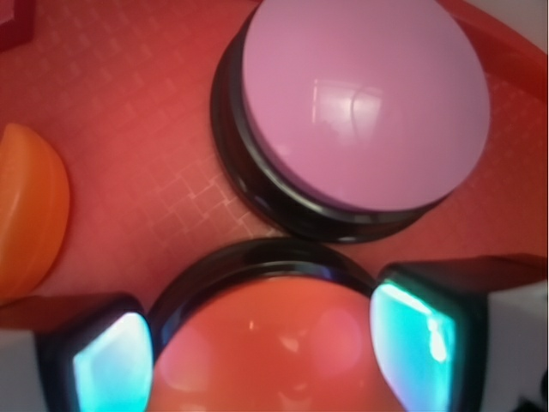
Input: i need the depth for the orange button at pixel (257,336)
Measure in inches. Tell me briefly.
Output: In camera coordinates, the orange button at pixel (257,336) has a depth of 2.5 inches.
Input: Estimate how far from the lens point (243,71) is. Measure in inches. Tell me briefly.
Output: Seen from the camera, point (243,71) lies at a depth of 2.6 inches.
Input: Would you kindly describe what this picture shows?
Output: Two round, black-rimmed objects, one with a pink top and one with a reddish-orange top, sit on a red textured surface near an orange curved piece, with gripper fingers glowing blue-green at the lower edges.
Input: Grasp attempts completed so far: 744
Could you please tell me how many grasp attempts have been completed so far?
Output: So far, 744 grasp attempts have been completed.
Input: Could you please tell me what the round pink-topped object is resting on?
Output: A red textured surface
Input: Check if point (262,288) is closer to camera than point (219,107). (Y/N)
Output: Y
